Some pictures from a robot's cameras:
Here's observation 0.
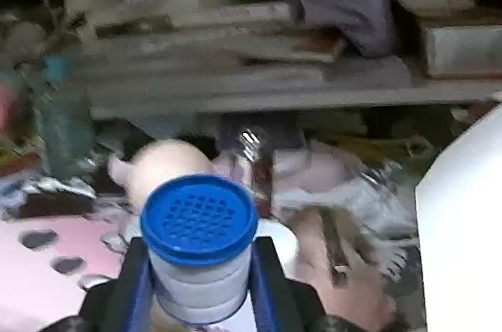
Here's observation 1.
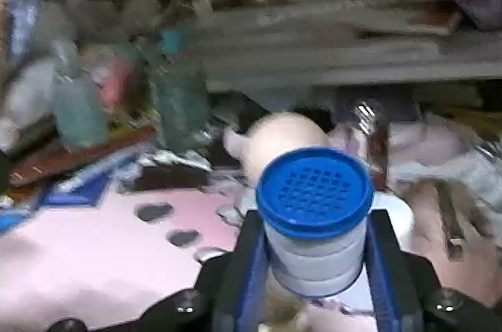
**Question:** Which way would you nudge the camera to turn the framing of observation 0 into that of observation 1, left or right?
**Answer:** Left.

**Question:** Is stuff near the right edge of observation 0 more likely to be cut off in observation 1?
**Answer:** Yes.

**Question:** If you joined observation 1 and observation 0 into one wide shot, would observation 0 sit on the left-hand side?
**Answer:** No.

